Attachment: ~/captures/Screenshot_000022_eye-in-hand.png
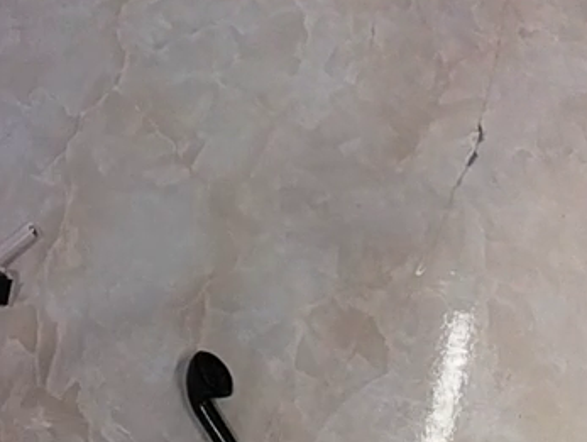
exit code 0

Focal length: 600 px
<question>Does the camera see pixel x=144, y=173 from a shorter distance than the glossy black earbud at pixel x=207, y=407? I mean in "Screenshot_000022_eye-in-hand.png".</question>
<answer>no</answer>
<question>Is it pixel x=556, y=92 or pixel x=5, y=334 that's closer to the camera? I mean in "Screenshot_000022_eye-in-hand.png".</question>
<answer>pixel x=5, y=334</answer>
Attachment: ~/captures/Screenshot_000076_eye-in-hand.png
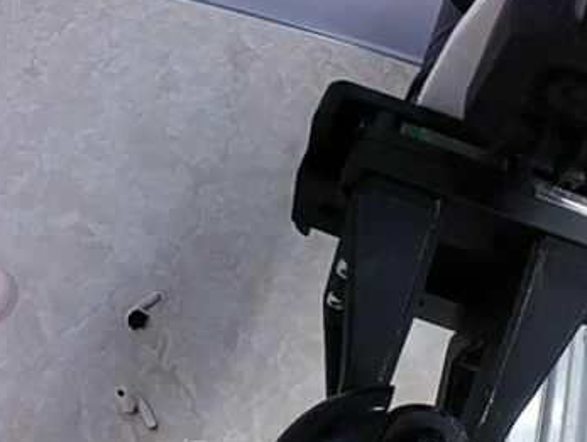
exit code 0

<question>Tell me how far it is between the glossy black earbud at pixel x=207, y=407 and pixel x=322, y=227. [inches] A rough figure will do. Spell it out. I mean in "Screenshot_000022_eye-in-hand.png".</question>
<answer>three inches</answer>
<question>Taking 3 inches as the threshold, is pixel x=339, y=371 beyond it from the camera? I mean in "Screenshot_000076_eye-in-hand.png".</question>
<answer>yes</answer>
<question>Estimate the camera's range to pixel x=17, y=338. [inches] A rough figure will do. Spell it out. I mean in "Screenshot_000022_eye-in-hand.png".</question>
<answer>seven inches</answer>
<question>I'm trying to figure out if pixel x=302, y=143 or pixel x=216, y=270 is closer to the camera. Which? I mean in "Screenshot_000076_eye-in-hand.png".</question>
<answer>pixel x=216, y=270</answer>
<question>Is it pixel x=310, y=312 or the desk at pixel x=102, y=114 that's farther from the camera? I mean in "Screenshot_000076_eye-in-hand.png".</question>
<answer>the desk at pixel x=102, y=114</answer>
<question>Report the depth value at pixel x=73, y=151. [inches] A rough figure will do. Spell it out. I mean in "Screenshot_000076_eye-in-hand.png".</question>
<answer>nineteen inches</answer>
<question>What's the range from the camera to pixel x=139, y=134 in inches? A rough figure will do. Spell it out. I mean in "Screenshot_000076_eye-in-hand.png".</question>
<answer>twenty inches</answer>
